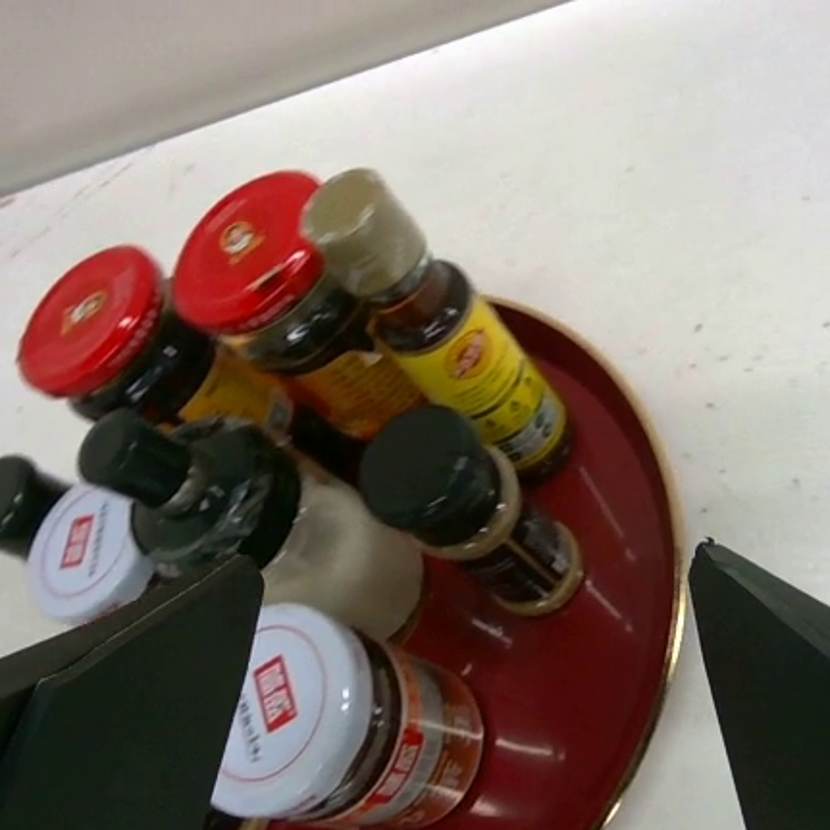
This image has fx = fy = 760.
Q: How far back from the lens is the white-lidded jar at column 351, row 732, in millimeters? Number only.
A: 212
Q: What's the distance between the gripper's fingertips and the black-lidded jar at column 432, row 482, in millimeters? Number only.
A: 73
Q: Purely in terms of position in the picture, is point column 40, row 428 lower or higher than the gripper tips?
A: higher
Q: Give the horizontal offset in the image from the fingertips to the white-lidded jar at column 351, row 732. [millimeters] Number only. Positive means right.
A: -36
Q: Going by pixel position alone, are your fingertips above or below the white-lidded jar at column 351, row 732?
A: above
